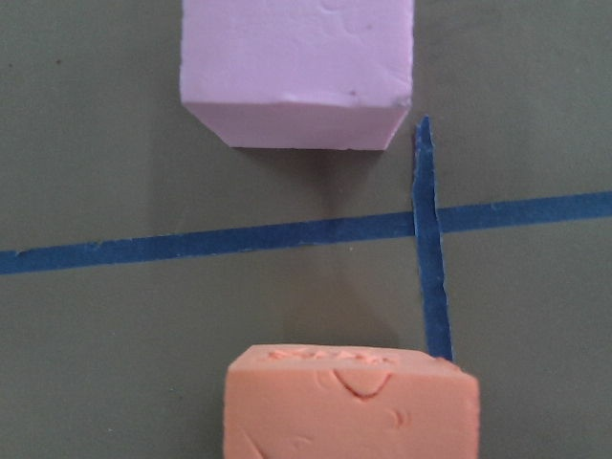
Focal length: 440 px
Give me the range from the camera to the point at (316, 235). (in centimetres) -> Somewhere near 17.4 centimetres.
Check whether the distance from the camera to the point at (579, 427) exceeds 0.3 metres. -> Nope
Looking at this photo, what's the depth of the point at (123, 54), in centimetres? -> Approximately 18.0 centimetres.
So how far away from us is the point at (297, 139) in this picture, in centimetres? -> Approximately 15.8 centimetres.
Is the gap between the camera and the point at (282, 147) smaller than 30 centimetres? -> Yep
